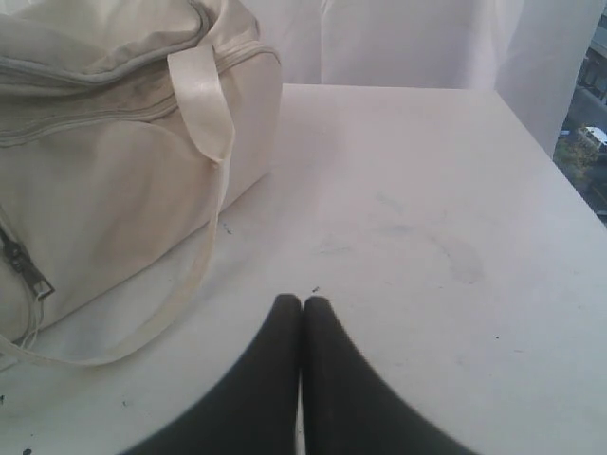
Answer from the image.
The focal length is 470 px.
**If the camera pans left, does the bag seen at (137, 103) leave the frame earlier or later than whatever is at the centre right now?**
Later

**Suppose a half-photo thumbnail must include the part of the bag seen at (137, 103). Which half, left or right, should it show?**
Left

